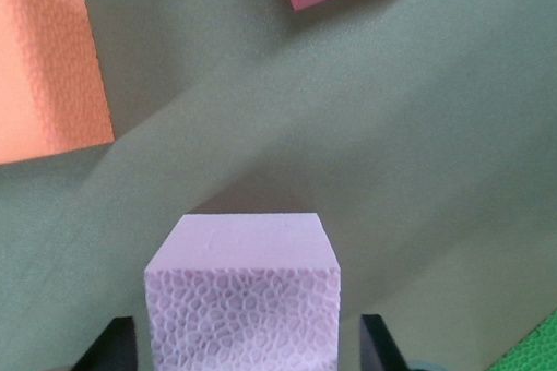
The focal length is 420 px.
Suppose I rotate this shot 90° counterclockwise to make it portrait. Will the orange cube at pixel (14, 94) sit lower or higher in the frame than the pink block at pixel (243, 286)?
[A] lower
[B] higher
[A] lower
A hand sweeping in sideways from the right side of the frame would come level with which one first, the orange cube at pixel (14, 94) or the pink block at pixel (243, 286)?
[A] the pink block
[B] the orange cube
[A] the pink block
